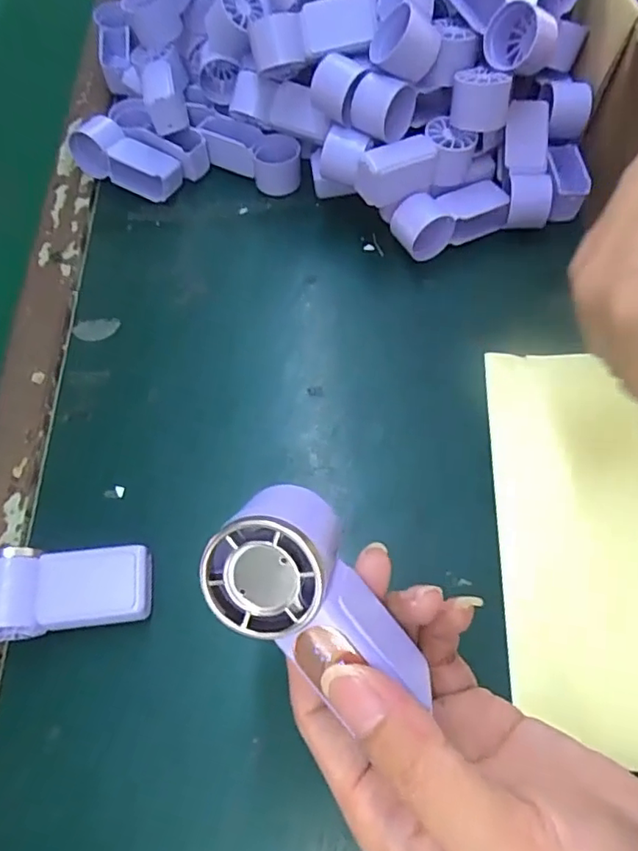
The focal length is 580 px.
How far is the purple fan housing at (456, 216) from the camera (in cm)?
44.2
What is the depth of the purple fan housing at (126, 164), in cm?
48.2
